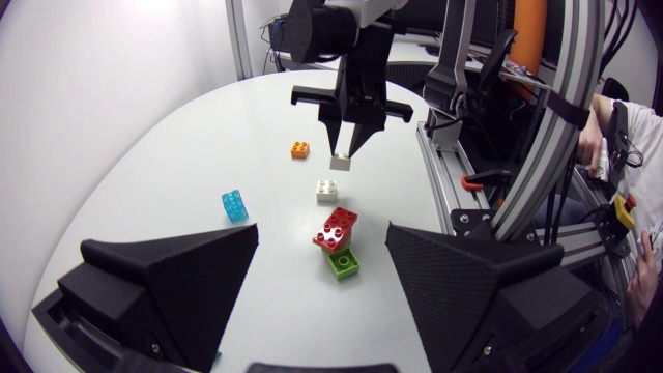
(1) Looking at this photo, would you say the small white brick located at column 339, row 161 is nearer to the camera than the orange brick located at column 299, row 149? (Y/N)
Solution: Y
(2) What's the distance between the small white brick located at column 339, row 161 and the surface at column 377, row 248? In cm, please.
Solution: 14.1cm
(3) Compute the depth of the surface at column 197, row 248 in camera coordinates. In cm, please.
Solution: 6.2cm
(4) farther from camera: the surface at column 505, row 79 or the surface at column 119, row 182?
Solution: the surface at column 505, row 79
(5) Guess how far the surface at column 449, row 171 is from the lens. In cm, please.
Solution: 37.3cm
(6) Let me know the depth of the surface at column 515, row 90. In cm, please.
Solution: 128.4cm
